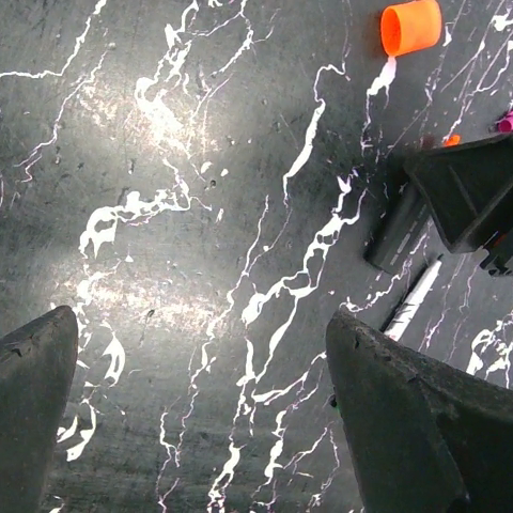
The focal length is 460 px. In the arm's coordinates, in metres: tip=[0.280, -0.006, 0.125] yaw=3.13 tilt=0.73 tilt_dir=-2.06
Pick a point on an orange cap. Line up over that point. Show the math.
Orange cap: pixel (415, 31)
Where the gripper would land: (125, 248)
Gap right in the picture ~ 0.168 m
Gap up in the picture ~ 0.118 m
Picture right, in the arm's axes = (cos(yaw), sin(yaw)) = (cos(3.13), sin(3.13)) = (-1.000, 0.012)
Picture up, in the arm's axes = (-sin(yaw), cos(yaw)) = (-0.012, -1.000)
Move = gap right * picture right + gap up * picture up = 0.168 * (-1.000, 0.012) + 0.118 * (-0.012, -1.000) = (-0.169, -0.116) m
Target = tip + move = (0.280, -0.006) + (-0.169, -0.116) = (0.111, -0.122) m
Length of the move = sqrt((-0.169)**2 + (-0.116)**2) = 0.205 m
Lined up before moving (within 0.02 m)? 0.205 >= 0.02, so no
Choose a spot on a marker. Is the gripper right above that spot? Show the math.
Marker: pixel (431, 273)
Where the gripper would land: (125, 248)
Gap right in the picture ~ 0.215 m
Gap up in the picture ~ -0.034 m
Picture right, in the arm's axes = (cos(yaw), sin(yaw)) = (cos(3.13), sin(3.13)) = (-1.000, 0.012)
Picture up, in the arm's axes = (-sin(yaw), cos(yaw)) = (-0.012, -1.000)
Move = gap right * picture right + gap up * picture up = 0.215 * (-1.000, 0.012) + (-0.034) * (-0.012, -1.000) = (-0.215, 0.037) m
Target = tip + move = (0.280, -0.006) + (-0.215, 0.037) = (0.065, 0.031) m
Length of the move = sqrt((-0.215)**2 + 0.037**2) = 0.218 m
Lined up (within 0.02 m)? 0.218 >= 0.02, so no
